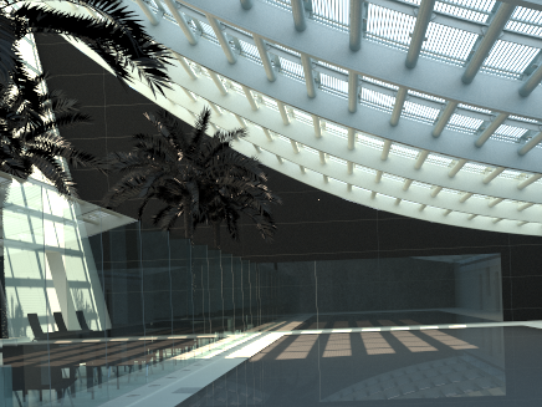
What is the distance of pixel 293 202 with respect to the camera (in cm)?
4290

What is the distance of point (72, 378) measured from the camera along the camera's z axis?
12.8m

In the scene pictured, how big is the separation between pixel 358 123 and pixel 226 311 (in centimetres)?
801

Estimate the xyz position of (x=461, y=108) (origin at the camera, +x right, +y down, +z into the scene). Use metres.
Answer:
(3.68, -1.80, 21.04)

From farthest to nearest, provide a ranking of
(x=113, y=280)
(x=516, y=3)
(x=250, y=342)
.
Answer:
(x=250, y=342) > (x=113, y=280) > (x=516, y=3)

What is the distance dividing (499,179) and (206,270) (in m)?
9.01

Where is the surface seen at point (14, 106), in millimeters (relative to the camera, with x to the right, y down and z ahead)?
(-5575, -2073, 24105)

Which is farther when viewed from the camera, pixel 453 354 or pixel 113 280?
pixel 453 354

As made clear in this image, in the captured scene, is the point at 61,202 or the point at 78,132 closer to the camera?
the point at 61,202

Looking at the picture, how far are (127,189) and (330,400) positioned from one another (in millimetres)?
16646

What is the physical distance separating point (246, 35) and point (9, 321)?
39.0ft

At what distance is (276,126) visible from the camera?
3036cm

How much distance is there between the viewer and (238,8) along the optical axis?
18264 millimetres

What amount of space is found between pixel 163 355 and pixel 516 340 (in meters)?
11.9

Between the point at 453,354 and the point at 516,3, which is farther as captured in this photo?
the point at 453,354

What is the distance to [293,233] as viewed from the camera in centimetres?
4279

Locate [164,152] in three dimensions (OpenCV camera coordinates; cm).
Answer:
(-296, -139, 3069)

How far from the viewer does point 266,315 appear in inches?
1625

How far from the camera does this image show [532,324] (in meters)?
38.8

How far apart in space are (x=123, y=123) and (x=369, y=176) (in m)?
12.0

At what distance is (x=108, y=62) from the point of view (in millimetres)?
14209

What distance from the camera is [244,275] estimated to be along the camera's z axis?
35.4m

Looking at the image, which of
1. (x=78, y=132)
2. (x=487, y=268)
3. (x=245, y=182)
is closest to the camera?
(x=245, y=182)
